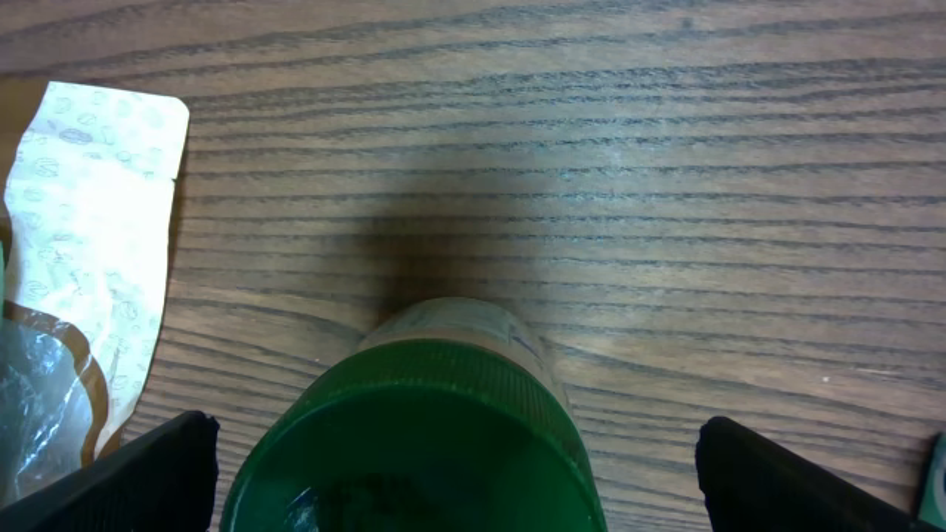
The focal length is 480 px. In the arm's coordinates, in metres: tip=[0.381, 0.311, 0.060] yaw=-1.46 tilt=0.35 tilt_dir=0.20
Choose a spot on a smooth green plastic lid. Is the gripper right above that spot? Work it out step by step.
Smooth green plastic lid: at (424, 442)
Where the gripper would land: (467, 439)
Gap right in the image ≈ -0.006 m
Gap up in the image ≈ 0.008 m
Image right, in the arm's axes = (cos(yaw), sin(yaw)) = (cos(-1.46), sin(-1.46)) = (0.111, -0.994)
Image up, in the arm's axes = (-sin(yaw), cos(yaw)) = (0.994, 0.111)
Move = gap right * image right + gap up * image up = -0.006 * (0.111, -0.994) + 0.008 * (0.994, 0.111) = (0.007, 0.007) m
New position = tip + move = (0.381, 0.311) + (0.007, 0.007) = (0.388, 0.318) m
Length of the move = sqrt(0.007^2 + 0.007^2) = 0.010 m
Lined up (within 0.02 m)? 0.010 < 0.02, so yes
